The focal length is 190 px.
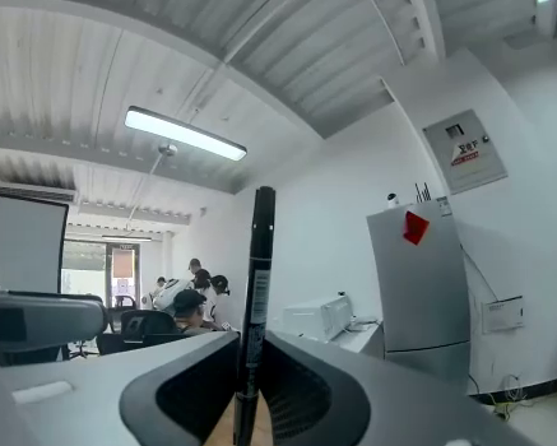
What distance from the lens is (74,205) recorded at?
1978 mm

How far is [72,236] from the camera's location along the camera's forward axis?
9.632 ft

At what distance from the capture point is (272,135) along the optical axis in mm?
2207

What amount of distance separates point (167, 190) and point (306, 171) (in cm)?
228.4

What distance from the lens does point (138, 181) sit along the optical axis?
2471 millimetres

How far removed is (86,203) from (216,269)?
2810 mm

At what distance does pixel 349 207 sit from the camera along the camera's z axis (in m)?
1.80

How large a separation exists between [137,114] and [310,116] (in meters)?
1.67

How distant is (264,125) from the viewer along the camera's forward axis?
6.661 feet

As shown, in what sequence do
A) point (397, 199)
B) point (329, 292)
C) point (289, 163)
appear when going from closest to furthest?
point (397, 199) → point (329, 292) → point (289, 163)

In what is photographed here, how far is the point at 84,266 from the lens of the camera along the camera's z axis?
304.5 cm

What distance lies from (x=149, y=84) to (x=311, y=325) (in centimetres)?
220.2

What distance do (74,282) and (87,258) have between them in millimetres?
654

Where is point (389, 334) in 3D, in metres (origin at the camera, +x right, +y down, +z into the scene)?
(0.650, 0.613, 0.938)

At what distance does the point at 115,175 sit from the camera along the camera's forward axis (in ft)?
7.15

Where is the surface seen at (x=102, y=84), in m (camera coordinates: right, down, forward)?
(-1.404, -1.216, 1.043)

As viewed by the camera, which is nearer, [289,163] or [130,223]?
[289,163]

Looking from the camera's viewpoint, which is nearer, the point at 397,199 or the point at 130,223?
the point at 397,199

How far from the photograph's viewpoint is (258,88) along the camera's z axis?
139.7 centimetres

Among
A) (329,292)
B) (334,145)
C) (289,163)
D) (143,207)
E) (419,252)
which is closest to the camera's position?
(419,252)

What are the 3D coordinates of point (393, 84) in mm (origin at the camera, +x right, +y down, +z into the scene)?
(1059, -1249, 1465)

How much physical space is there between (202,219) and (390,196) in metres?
3.38

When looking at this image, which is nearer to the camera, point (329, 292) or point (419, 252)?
point (419, 252)
